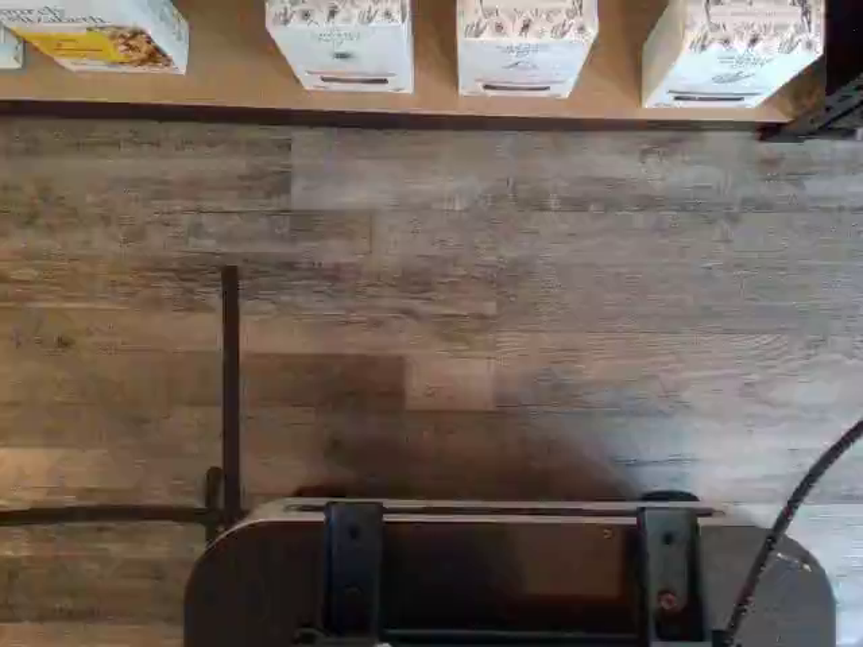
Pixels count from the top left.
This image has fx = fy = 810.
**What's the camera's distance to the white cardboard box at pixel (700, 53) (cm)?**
70.8

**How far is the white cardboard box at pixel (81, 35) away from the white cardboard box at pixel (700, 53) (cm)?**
58.7

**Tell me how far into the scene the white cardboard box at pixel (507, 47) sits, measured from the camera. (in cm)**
72.7

